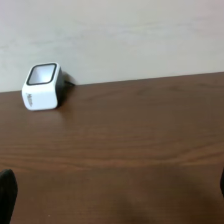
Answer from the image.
Question: Current distance from fingertips to the scanner at (43, 86)? Report lengths in mm.
Answer: 430 mm

